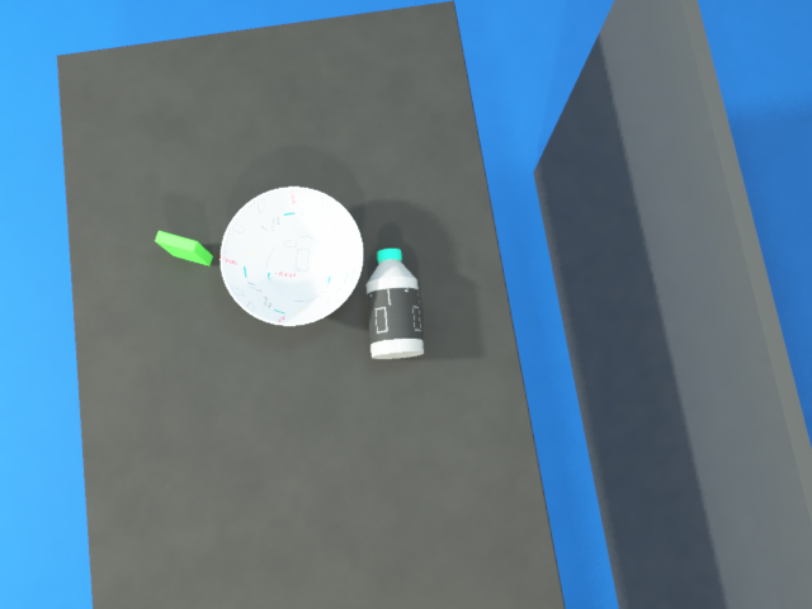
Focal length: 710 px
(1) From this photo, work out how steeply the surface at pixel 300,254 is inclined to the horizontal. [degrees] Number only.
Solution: 0
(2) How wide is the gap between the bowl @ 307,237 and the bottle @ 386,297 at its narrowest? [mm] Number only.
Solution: 19
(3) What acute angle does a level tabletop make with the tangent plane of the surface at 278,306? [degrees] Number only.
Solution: 55
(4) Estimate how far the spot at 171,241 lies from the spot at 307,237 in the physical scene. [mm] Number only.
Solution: 168
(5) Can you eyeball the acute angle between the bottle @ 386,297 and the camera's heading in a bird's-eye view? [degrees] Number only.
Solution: 5
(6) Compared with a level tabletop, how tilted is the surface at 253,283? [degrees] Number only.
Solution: 56
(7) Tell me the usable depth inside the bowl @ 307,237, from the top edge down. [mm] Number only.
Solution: 69
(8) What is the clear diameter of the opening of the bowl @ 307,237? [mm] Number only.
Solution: 166
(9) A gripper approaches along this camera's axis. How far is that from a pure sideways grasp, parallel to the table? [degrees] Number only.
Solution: 79
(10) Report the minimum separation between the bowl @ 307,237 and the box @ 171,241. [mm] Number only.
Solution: 32
